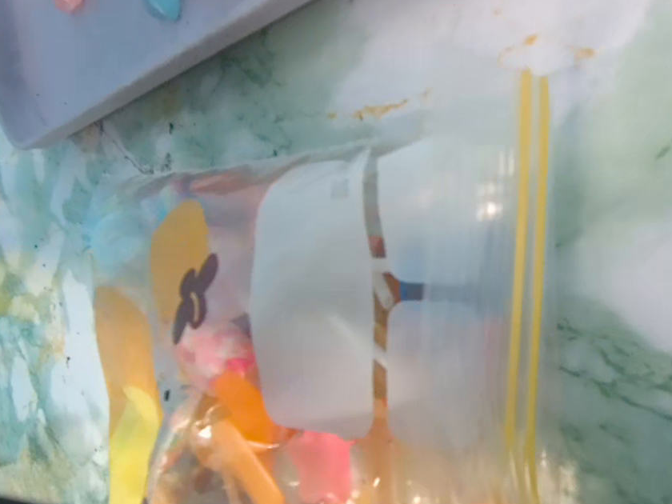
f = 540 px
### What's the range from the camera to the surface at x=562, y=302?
About 9.9 cm

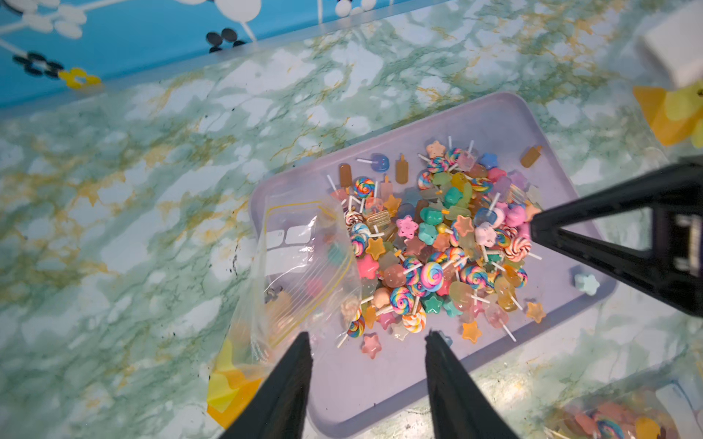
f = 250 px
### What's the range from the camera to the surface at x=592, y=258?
About 15.5 cm

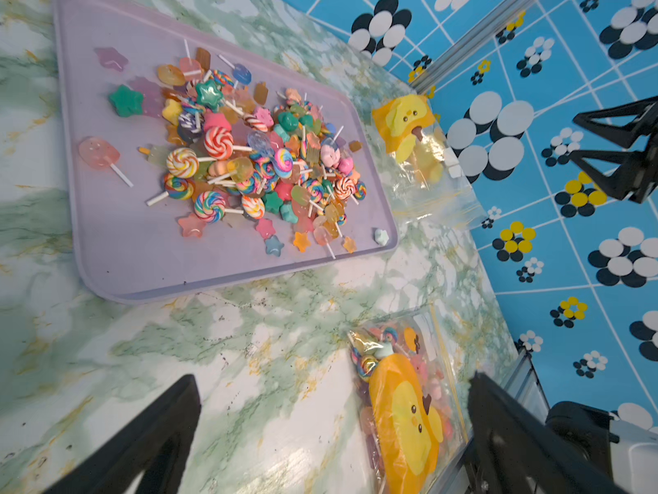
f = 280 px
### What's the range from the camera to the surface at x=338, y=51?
About 54.6 cm

